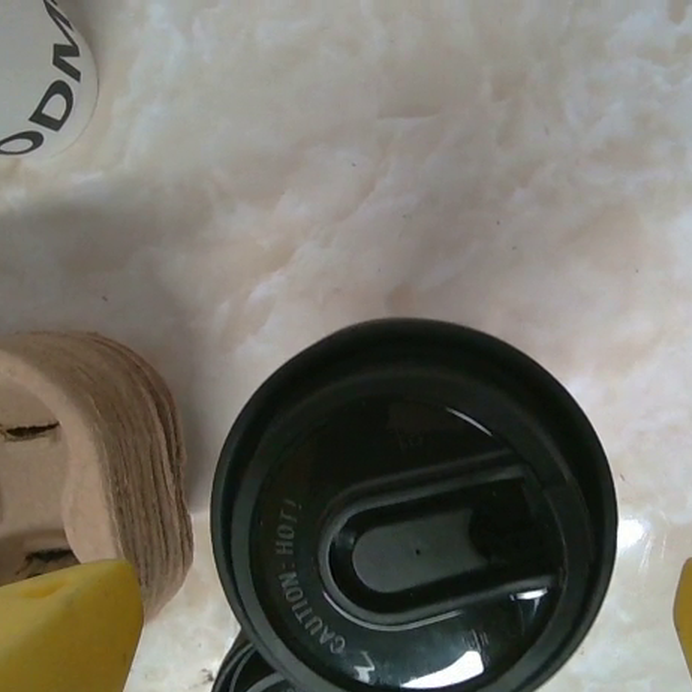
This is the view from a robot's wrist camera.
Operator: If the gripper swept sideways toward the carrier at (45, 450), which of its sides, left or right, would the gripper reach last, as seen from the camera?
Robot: left
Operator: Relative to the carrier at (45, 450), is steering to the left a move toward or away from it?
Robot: toward
